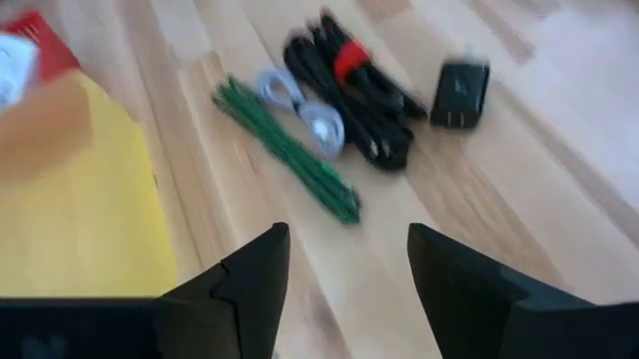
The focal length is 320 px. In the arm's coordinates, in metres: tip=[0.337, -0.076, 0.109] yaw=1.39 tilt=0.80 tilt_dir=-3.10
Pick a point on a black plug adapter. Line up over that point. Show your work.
Black plug adapter: at (457, 108)
Where the gripper would land: (377, 282)
Gap right in the image ≈ 0.062 m
Gap up in the image ≈ 0.103 m
Image right, in the arm's axes = (cos(yaw), sin(yaw)) = (cos(1.39), sin(1.39)) = (0.180, 0.984)
Image up, in the arm's axes = (-sin(yaw), cos(yaw)) = (-0.984, 0.180)
Move = gap right × image right + gap up × image up = 0.062 × (0.180, 0.984) + 0.103 × (-0.984, 0.180) = (-0.090, 0.080) m
New position = tip + move = (0.337, -0.076) + (-0.090, 0.080) = (0.247, 0.004) m
Length of the move = √((-0.090)² + 0.080²) = 0.120 m
Lined up already (within 0.02 m)? 0.120 ≥ 0.02, so no
